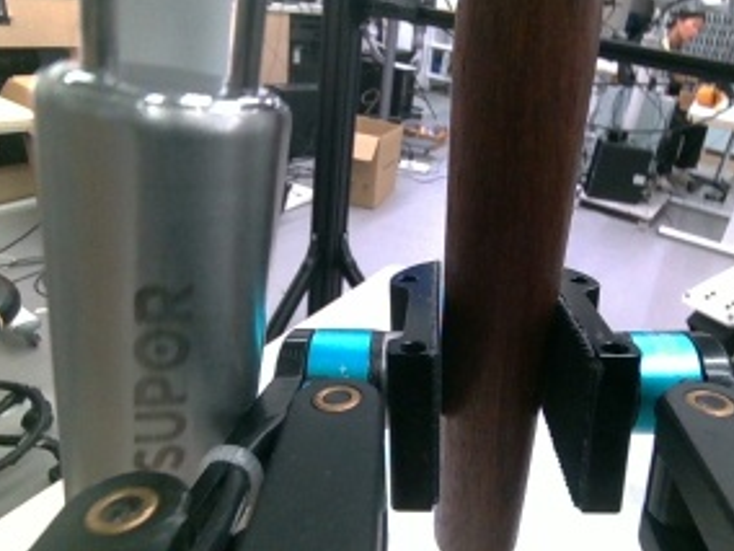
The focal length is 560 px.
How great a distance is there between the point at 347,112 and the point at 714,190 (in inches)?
137.81

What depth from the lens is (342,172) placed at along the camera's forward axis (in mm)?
1589

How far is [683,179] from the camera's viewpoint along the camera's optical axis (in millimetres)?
3857

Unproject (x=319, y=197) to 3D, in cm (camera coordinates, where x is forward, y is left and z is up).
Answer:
(161.4, 12.8, 21.8)

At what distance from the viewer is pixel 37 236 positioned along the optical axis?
228.3 cm

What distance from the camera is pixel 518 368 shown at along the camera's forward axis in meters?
0.092

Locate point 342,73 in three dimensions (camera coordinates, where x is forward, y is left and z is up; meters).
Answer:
(1.458, 0.058, 0.516)

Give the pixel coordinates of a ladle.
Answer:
[513,234]

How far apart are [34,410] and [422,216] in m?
1.943

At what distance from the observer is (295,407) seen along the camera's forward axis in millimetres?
69

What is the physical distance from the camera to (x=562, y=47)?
7.0 cm

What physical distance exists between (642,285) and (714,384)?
261.9 centimetres

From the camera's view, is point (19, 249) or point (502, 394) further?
point (19, 249)

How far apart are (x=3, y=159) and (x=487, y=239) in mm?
2832

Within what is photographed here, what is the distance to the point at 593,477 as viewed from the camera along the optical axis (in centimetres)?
7.9

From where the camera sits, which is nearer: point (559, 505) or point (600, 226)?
point (559, 505)

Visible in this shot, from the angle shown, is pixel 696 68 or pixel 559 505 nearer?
pixel 559 505

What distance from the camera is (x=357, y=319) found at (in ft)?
2.537
